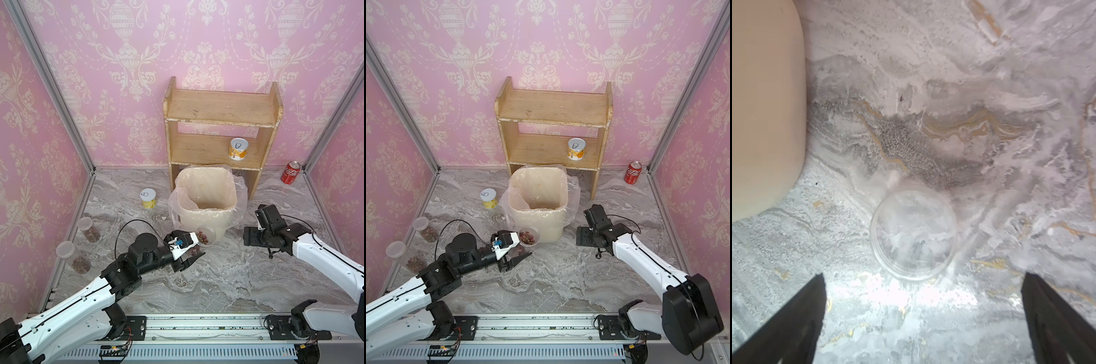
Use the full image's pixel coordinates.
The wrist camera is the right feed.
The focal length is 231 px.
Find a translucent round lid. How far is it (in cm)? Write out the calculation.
Pixel: (914, 234)
Opposite edges: (884, 268), (945, 197)
Size in pixels = sqrt((945 - 884)^2 + (268 - 197)^2) = 94 px
Physical size: about 7.2 cm
Depth = focal length * physical size / size in pixels = 231 * 7.2 / 94 = 17.7 cm
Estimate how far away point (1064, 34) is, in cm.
17.3
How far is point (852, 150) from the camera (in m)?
0.19
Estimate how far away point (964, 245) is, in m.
0.18
